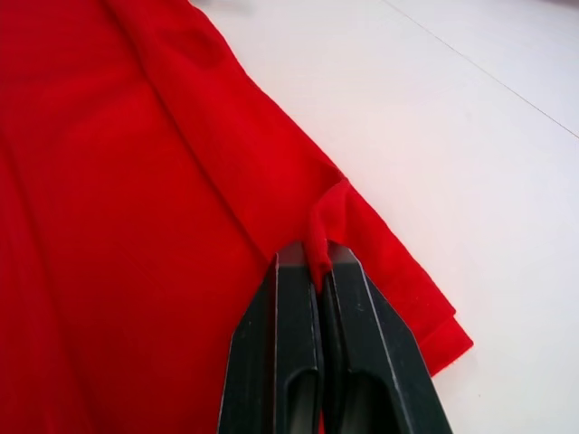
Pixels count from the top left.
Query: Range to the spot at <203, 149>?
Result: Maybe 14.8 centimeters.
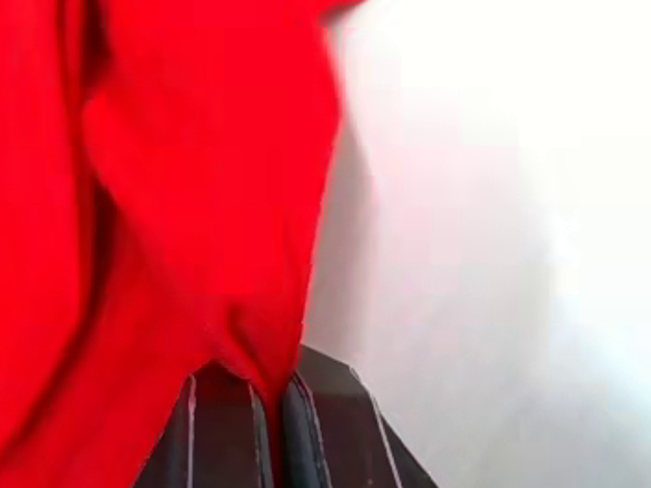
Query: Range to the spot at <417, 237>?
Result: Maybe 11.2 centimeters.
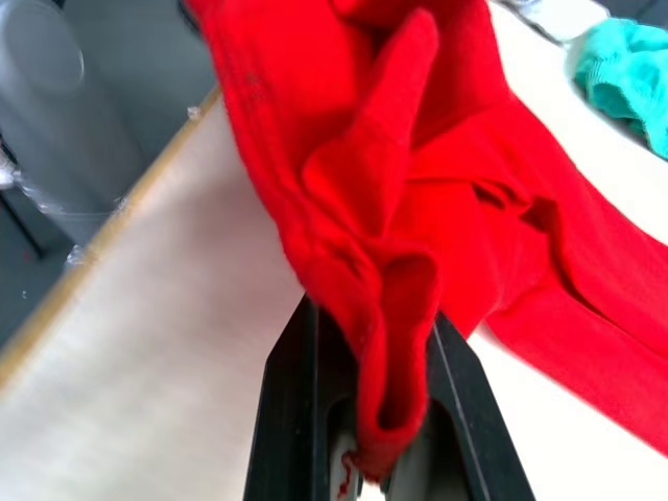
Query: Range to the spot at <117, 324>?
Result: Maybe 12.1 centimeters.
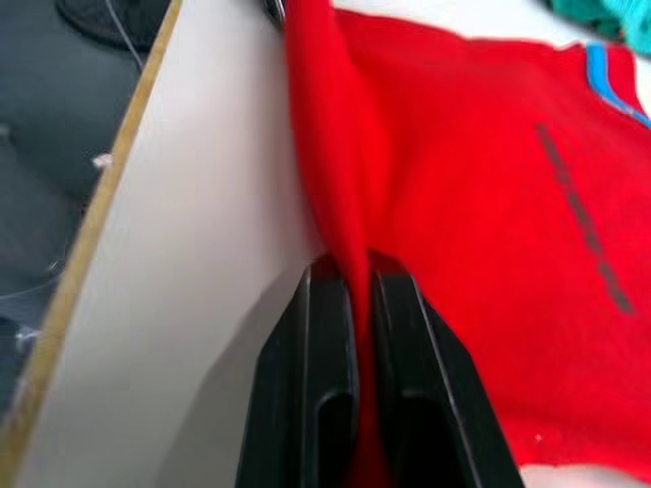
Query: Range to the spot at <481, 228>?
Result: Maybe 11.4 centimeters.
